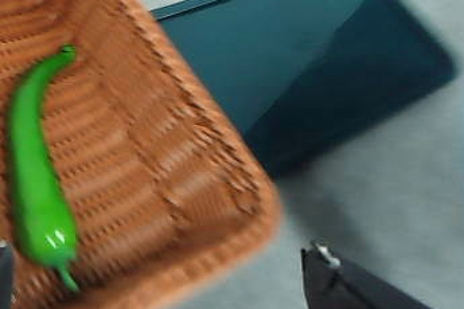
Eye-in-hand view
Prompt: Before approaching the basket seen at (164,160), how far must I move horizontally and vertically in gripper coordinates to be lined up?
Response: 0.2 centimeters right, 7.7 centimeters down

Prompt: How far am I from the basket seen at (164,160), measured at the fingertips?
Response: about 25.9 centimeters

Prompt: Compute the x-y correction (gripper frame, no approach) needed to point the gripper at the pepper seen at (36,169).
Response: 7.0 centimeters left, 6.5 centimeters down

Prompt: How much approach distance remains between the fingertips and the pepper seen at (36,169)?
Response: about 20.3 centimeters

